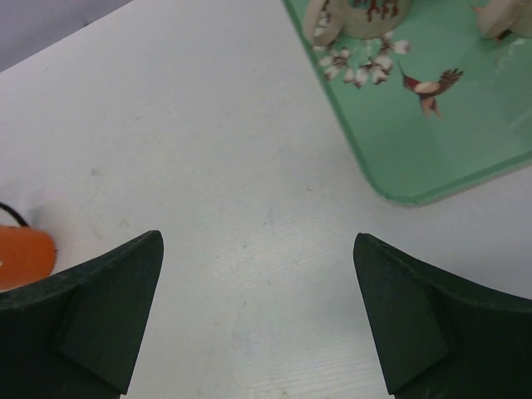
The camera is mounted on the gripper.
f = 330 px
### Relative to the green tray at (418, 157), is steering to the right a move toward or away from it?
toward

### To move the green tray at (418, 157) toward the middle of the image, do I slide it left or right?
left

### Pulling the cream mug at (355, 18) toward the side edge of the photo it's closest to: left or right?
right

